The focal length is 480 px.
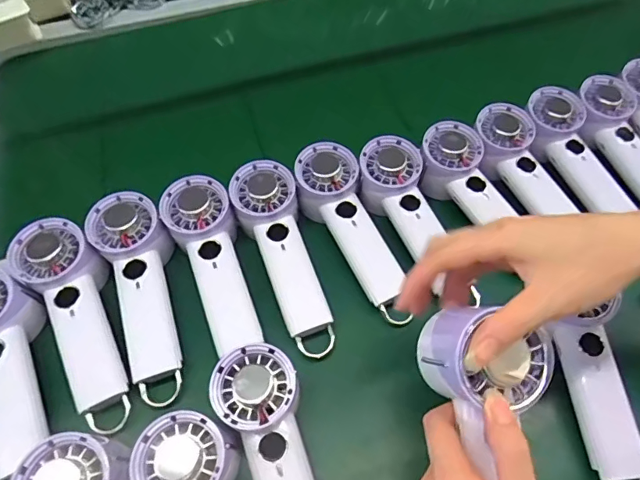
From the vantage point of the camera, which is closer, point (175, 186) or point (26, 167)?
point (175, 186)

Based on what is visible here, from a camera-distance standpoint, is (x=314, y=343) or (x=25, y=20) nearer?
(x=314, y=343)

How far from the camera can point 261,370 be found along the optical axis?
1.212ft

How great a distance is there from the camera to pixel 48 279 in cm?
43.7

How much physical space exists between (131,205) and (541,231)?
36.8 cm

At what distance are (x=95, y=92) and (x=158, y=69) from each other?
144 millimetres

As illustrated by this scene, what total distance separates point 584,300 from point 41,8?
877mm

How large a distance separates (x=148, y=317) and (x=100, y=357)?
0.05 metres

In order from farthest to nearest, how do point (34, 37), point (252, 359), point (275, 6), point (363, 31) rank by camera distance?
point (363, 31) > point (275, 6) > point (34, 37) > point (252, 359)

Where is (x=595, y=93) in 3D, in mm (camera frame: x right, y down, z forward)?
(320, -170, 526)

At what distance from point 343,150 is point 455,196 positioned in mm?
129

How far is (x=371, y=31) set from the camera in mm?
1025

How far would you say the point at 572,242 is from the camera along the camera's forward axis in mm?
266

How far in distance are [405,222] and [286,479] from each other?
0.26 meters

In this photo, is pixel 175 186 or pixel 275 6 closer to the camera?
pixel 175 186

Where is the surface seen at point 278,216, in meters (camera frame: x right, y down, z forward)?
(-0.039, -0.023, 0.467)

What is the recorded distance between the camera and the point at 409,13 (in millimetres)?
978

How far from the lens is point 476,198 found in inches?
19.03

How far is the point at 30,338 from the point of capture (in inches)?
17.79

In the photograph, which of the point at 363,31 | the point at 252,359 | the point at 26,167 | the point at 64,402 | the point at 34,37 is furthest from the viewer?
the point at 363,31

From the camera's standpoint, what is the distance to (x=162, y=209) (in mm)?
467

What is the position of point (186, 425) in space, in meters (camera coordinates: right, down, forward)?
(-0.095, 0.134, 0.352)

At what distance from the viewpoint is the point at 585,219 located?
275 mm
